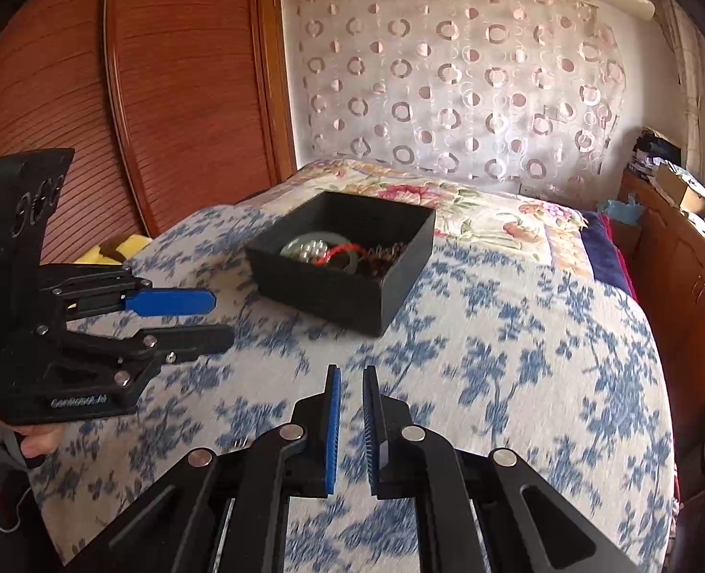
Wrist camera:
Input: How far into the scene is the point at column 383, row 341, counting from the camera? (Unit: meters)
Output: About 0.220 meters.
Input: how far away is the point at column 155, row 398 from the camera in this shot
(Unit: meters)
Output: About 0.183 meters.
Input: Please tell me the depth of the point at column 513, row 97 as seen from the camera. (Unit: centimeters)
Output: About 137.1 centimeters.
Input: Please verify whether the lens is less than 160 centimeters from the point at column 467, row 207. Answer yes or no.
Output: Yes.
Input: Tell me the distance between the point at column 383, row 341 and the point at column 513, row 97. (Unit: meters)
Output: About 1.961 meters.
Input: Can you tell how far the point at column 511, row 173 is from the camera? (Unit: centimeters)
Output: About 169.2 centimeters.
